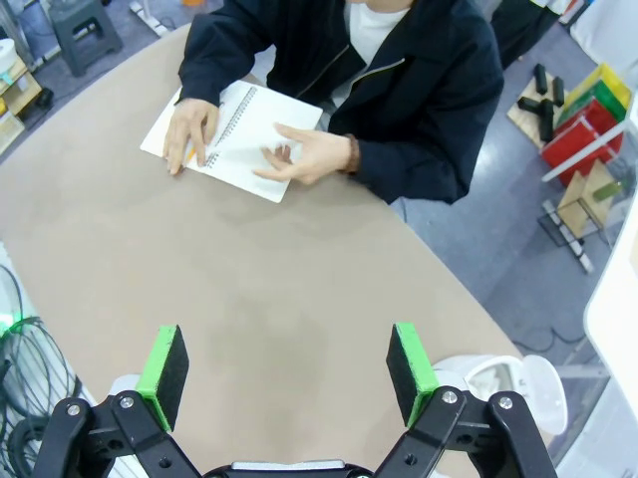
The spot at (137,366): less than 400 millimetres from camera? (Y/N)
N

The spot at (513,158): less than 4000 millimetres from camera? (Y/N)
Y

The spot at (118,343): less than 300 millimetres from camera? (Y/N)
N

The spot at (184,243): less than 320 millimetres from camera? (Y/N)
N

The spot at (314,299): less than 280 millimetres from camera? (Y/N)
N

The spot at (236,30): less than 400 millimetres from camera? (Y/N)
N

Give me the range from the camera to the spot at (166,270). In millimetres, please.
544 millimetres

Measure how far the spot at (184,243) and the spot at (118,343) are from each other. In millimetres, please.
198 millimetres

